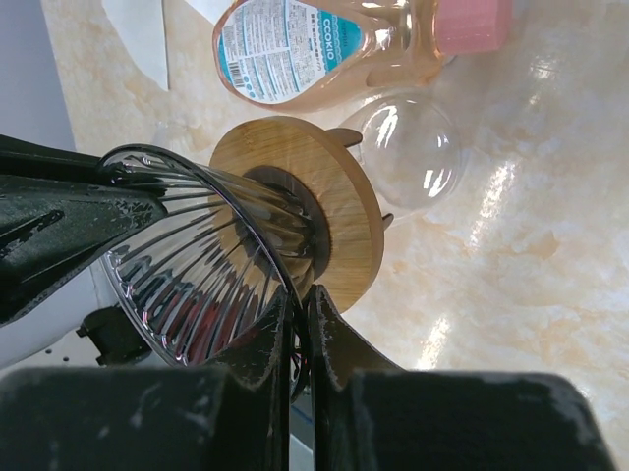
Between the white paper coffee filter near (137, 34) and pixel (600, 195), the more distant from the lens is the white paper coffee filter near (137, 34).
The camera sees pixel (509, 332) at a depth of 29.0 cm.
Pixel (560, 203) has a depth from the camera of 23.5 cm.
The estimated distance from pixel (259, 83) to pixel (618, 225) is 24.7 cm.
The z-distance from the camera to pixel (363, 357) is 7.9 cm.
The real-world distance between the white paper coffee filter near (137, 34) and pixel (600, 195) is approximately 45.9 cm.
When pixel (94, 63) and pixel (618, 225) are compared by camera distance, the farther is pixel (94, 63).
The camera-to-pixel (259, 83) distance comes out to 27.9 cm.
